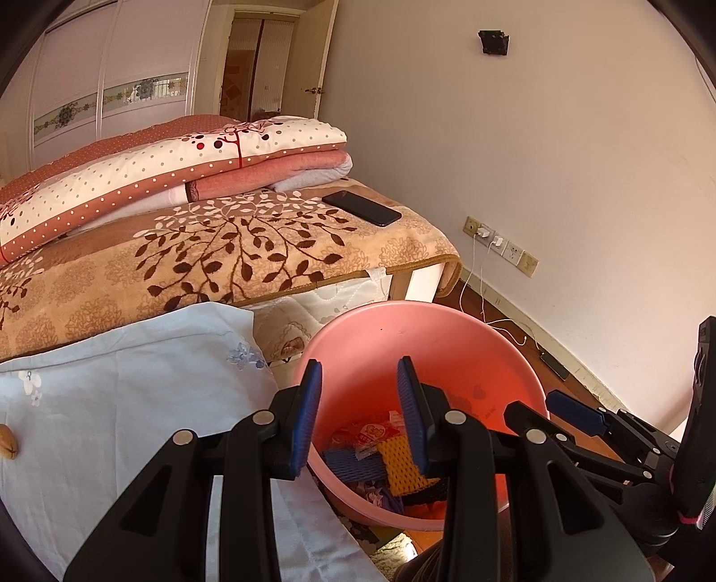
Prompt: Measure how far the spot at pixel (361, 357) and the spot at pixel (189, 94) are from each other. Answer in m. Tell me briefly.
Response: About 2.49 m apart.

Prompt: Determine the distance from the spot at pixel (398, 186) to the spot at pixel (385, 182). Answer in m. Answer in a sentence.
Response: I get 0.13 m.

Prompt: Depth check: is the spot at pixel (189, 94) in front of the spot at pixel (341, 395) from the camera's point of view? (yes/no)
Response: no

Prompt: Roughly how much farther back than the spot at pixel (343, 240) is the spot at pixel (398, 186)? Answer in m. Tell me briefly.
Response: Close to 1.19 m.

Prompt: The spot at pixel (361, 357) — depth? Answer in m. Tell me briefly.
Response: Somewhere near 0.29 m.

